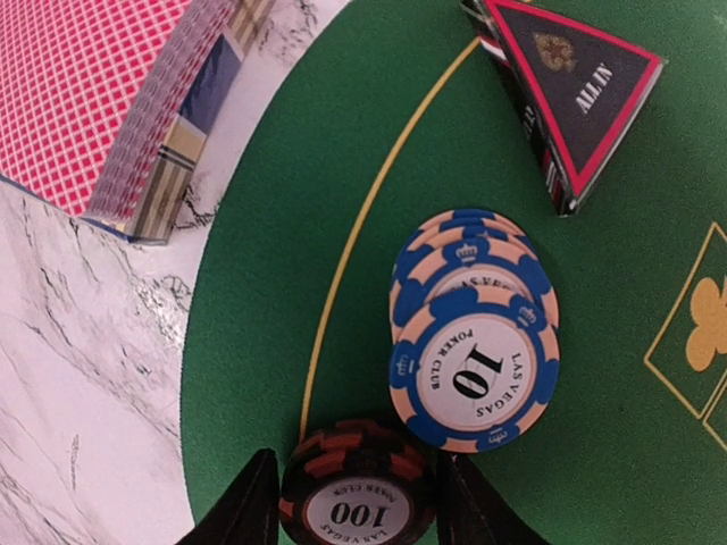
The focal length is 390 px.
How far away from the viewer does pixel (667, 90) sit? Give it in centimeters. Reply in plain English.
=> Estimated at 9.2 cm.
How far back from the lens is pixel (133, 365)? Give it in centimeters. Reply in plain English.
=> Maybe 10.5 cm.
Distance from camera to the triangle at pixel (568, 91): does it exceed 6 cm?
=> yes
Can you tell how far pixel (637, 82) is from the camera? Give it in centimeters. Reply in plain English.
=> Maybe 8.3 cm.
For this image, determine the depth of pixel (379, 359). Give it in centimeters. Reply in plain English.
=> Approximately 9.9 cm.
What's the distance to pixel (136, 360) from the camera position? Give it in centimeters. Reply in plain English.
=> Around 10.5 cm.
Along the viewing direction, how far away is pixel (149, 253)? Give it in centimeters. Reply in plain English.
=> About 10.4 cm from the camera.
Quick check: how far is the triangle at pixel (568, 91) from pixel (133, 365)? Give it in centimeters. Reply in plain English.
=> Looks like 14.7 cm.
